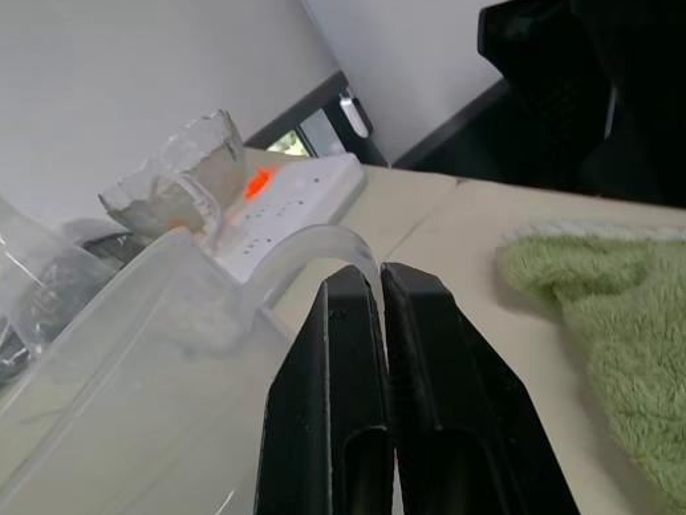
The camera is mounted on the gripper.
Is the separation between the green towel @ (646, 335) and the camera under 4 inches?
No.

closest to cam between the spot at pixel (637, 251) and the spot at pixel (291, 441)?
The spot at pixel (291, 441).

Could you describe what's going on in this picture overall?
A black two-fingered gripper is at the curved rim or handle of a translucent plastic container above a pale tabletop. Behind the container are a white power strip, a bright orange item and a crumpled silvery-grey object. A fuzzy green cloth lies on the table as well, with a dark object behind it.

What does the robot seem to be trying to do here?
Grasping a clear plastic container

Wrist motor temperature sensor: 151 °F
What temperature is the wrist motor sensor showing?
151 °F

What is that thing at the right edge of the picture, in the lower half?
A fuzzy green towel or cloth

From the camera's viewpoint, is the spot at pixel (404, 332) closer in than the spot at pixel (356, 134)?
Yes.

